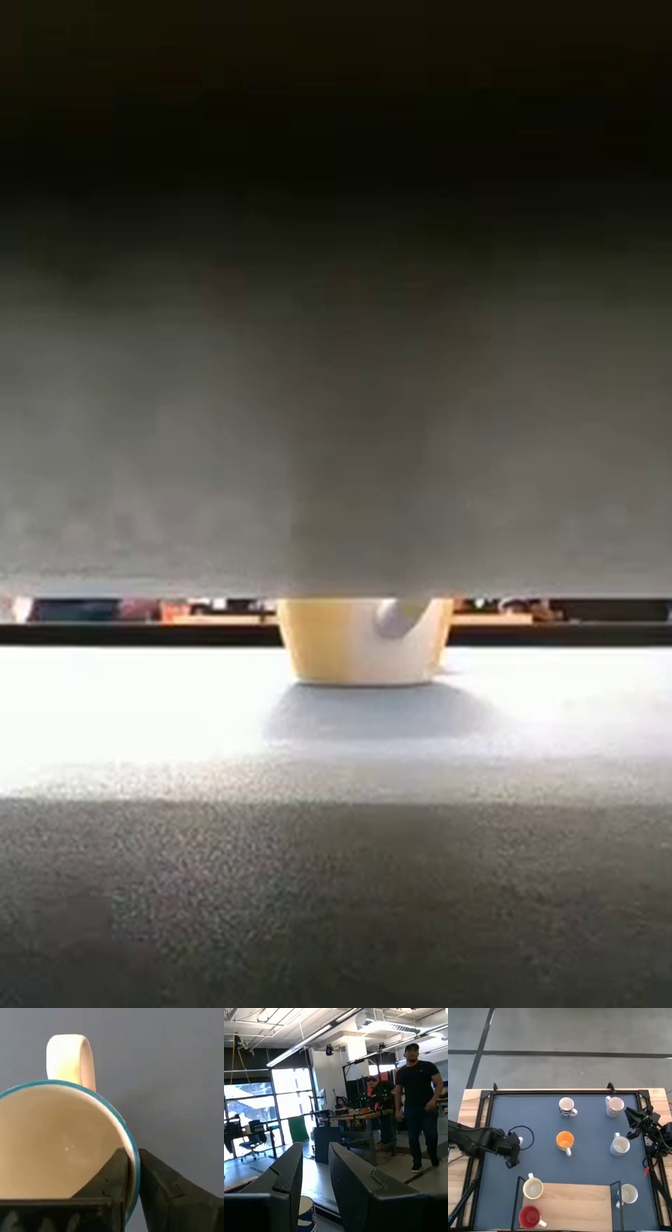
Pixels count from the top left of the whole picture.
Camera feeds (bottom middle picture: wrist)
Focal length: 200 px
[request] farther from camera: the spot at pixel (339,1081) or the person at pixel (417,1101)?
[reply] the spot at pixel (339,1081)
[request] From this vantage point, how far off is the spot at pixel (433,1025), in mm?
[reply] ~4099 mm
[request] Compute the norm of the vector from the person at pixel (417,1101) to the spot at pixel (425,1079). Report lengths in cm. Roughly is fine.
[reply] ~23 cm
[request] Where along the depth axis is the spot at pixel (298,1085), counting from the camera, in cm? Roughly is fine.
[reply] ~439 cm
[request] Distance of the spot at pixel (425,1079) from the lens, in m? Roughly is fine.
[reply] ~2.23 m
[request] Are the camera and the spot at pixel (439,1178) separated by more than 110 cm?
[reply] yep
